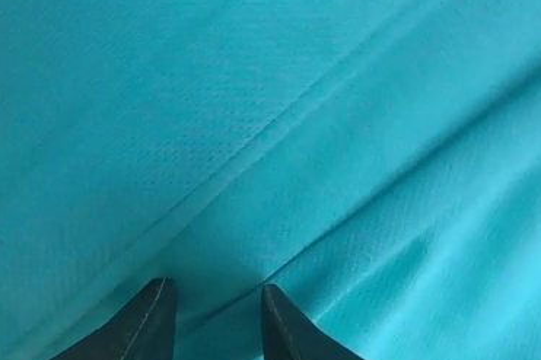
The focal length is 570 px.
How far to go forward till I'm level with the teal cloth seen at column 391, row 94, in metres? 0.027 metres
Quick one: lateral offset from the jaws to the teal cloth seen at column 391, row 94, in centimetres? right 4.1 centimetres
